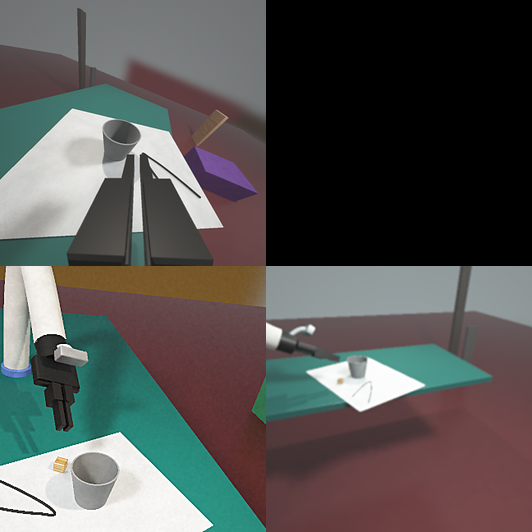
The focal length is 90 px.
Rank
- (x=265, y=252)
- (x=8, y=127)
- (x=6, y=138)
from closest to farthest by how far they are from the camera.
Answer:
(x=6, y=138), (x=8, y=127), (x=265, y=252)

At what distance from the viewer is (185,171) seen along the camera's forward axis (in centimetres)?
29.2

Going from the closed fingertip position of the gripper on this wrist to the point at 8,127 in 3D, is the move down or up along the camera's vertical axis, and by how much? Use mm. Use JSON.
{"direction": "up", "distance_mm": 53}

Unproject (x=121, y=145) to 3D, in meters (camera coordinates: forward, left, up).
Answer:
(0.186, 0.022, -0.024)

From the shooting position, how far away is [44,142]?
0.727ft

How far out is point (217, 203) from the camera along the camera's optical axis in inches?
39.21

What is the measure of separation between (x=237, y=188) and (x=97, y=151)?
1.438m

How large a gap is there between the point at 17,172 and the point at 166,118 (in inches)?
24.31

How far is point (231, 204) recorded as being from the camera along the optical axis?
1.046 m

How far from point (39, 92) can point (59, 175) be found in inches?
80.47

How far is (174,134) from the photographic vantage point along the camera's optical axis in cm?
186.0

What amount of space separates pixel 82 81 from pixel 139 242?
1.886 metres

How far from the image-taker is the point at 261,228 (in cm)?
93.7

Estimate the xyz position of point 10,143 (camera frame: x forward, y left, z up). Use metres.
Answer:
(0.198, 0.258, -0.022)

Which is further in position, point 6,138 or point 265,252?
point 265,252

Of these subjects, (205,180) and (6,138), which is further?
(205,180)

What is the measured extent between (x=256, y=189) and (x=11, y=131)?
2.526m

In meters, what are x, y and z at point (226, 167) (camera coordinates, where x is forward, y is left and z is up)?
(1.087, -1.070, -0.397)

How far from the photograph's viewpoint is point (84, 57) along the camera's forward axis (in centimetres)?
135.6

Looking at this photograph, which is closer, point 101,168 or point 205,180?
point 101,168

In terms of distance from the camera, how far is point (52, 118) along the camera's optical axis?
0.951 feet

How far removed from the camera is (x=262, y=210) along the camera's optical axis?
1.116 m

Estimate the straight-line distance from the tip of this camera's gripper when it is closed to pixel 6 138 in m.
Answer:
0.288

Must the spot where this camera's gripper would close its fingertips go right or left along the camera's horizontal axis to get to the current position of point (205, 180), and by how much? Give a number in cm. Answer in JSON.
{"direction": "right", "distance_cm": 75.8}

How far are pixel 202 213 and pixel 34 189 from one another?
33.6 centimetres

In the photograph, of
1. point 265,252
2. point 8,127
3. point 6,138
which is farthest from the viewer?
point 265,252

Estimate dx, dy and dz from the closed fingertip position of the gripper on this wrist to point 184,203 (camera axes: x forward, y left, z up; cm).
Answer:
(8.4, -11.2, -12.1)
